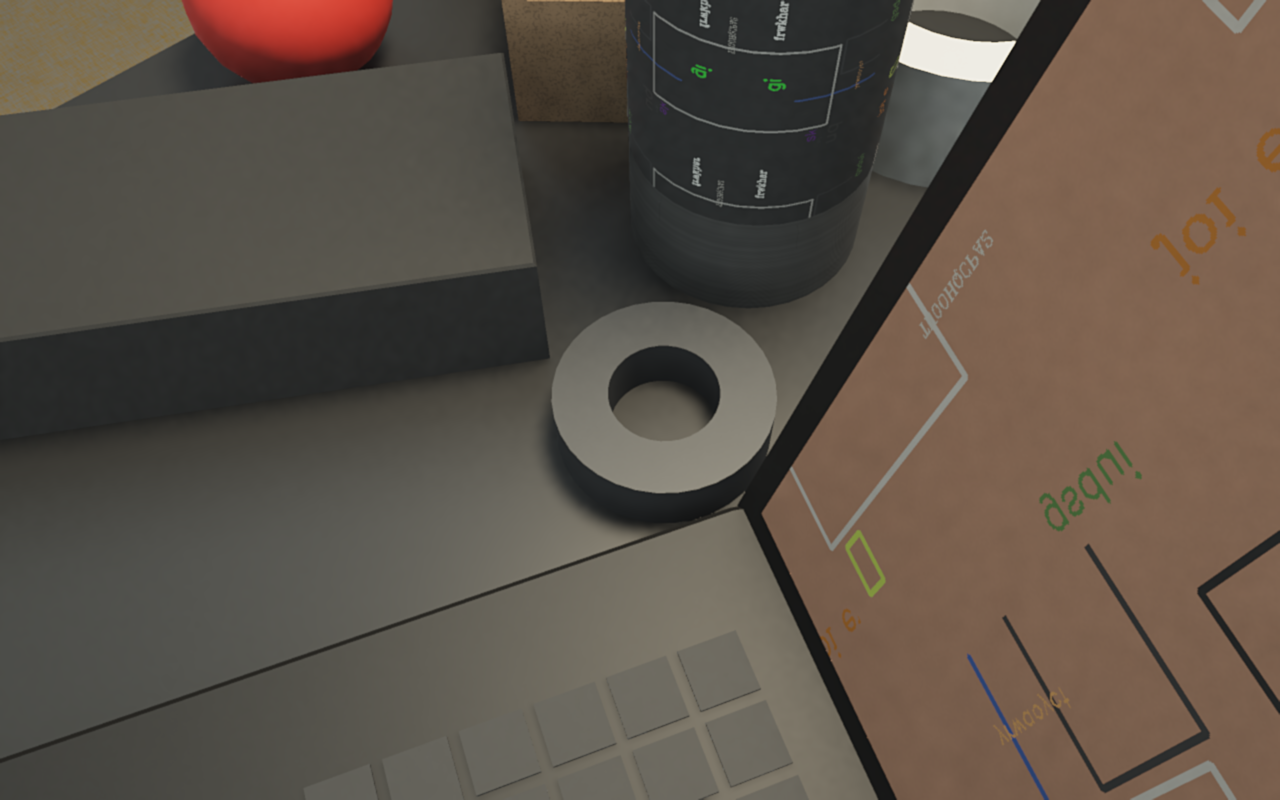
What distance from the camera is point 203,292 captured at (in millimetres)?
290

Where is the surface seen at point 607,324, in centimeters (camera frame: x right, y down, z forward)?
(-1.0, -2.2, 31.7)

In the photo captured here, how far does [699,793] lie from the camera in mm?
253

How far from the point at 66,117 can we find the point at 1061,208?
290 mm

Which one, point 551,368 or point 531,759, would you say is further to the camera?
point 551,368

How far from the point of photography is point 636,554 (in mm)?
286

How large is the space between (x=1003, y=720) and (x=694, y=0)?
6.73 inches

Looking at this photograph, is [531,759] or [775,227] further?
[775,227]

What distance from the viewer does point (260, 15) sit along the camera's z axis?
348mm

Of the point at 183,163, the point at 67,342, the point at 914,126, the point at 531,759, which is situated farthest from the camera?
the point at 914,126

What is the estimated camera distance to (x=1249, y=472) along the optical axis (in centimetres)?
15.1

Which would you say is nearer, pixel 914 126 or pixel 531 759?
pixel 531 759

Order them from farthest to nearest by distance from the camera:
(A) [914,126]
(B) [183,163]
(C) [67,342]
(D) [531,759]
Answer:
(A) [914,126] > (B) [183,163] > (C) [67,342] > (D) [531,759]

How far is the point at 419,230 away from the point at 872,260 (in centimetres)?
14.8

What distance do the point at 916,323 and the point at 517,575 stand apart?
137 mm

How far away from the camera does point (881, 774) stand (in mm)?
250

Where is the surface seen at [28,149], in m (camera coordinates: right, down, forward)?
(-0.181, -0.074, 0.318)

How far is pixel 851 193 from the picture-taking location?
0.315 meters

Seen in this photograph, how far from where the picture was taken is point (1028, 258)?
0.599 ft

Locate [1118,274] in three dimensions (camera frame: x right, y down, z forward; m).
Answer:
(0.074, -0.019, 0.166)

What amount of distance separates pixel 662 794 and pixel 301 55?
262 millimetres

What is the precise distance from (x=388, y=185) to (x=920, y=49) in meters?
0.169

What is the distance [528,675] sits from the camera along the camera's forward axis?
0.270m
